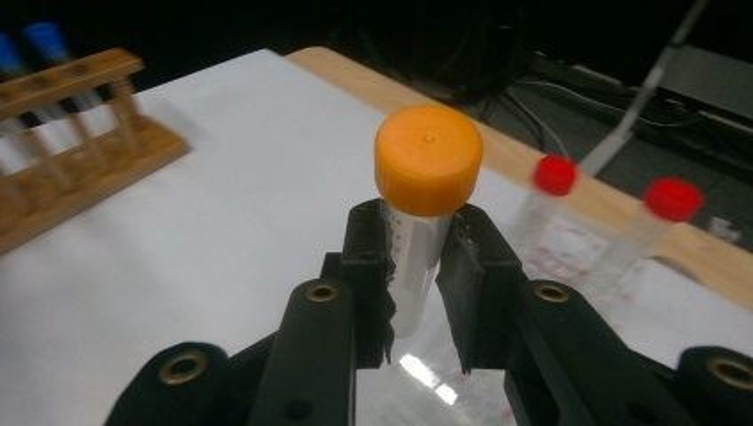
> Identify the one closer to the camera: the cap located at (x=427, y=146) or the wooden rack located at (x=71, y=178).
cap
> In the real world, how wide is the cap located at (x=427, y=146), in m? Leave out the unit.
0.016
